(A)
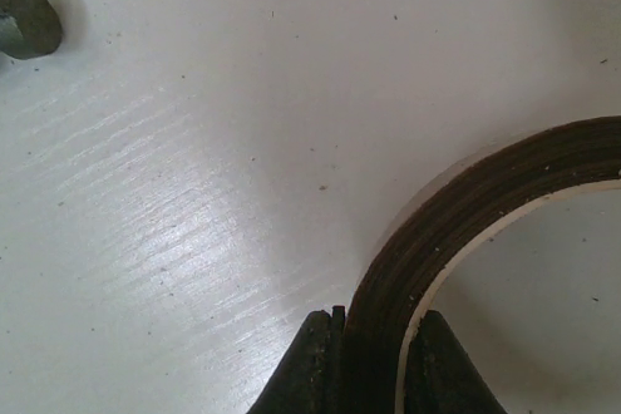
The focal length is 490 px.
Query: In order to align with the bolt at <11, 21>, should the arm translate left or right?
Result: Left
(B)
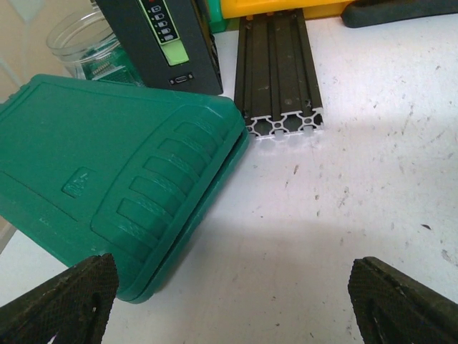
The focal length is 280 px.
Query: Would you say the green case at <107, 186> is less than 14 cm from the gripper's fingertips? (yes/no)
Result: Yes
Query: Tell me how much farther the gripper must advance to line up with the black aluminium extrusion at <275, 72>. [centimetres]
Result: 15.2 cm
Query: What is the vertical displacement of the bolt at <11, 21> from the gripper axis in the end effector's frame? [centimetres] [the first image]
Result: 5.4 cm up
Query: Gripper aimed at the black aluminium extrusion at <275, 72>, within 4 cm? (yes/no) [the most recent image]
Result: No
